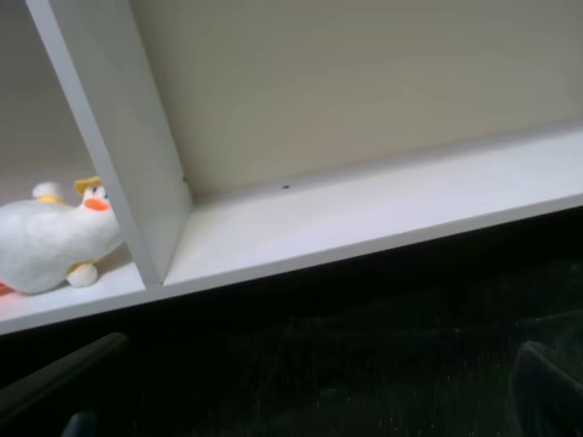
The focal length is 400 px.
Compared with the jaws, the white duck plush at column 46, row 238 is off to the left.
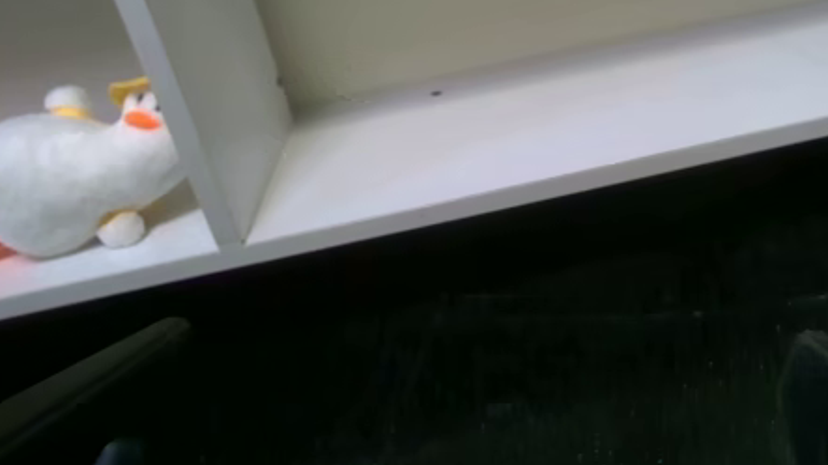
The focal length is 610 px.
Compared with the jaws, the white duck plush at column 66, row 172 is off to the left.
